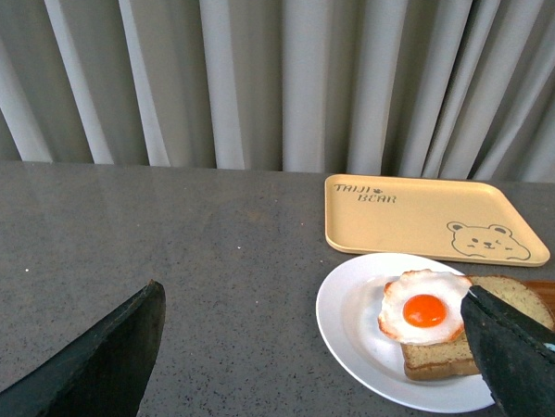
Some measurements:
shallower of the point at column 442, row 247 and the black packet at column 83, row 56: Not in view.
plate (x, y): column 352, row 328
